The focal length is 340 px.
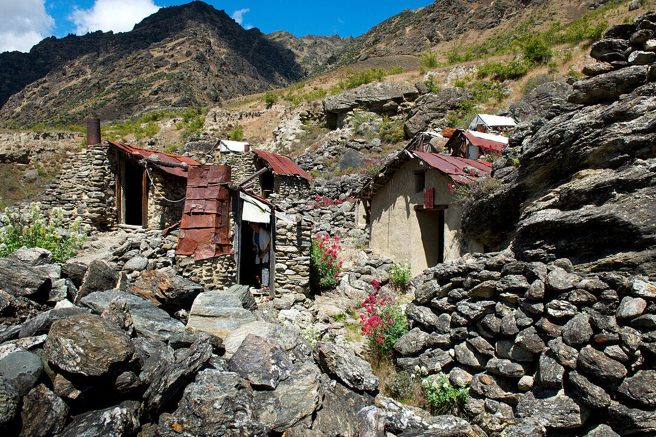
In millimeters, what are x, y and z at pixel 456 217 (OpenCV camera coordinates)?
(3934, -38, 10321)

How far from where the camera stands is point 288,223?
998 centimetres

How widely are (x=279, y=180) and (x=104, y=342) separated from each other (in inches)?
628

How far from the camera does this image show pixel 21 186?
23.5m

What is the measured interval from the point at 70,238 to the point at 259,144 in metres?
26.1

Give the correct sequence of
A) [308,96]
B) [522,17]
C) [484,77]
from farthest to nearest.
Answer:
[522,17] → [308,96] → [484,77]

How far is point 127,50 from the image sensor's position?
76.6 metres

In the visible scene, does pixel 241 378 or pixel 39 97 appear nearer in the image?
pixel 241 378

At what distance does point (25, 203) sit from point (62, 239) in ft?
23.6

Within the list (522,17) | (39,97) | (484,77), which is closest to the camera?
(484,77)

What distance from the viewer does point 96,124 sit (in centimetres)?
1188

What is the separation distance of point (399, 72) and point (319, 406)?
1399 inches

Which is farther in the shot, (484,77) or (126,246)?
(484,77)

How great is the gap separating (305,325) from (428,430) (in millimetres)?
3974

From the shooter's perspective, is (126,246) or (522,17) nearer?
(126,246)

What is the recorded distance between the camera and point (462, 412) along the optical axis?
222 inches

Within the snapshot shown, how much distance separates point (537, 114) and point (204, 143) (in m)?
25.0

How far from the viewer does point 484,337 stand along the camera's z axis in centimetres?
580

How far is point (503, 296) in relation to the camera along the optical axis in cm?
566

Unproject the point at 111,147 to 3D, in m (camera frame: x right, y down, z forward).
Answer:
(-7.42, -2.42, 11.62)

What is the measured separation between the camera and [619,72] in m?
6.08

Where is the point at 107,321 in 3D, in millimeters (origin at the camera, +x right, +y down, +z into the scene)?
(-3250, 1515, 4997)

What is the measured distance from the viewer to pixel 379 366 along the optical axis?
7.00 m
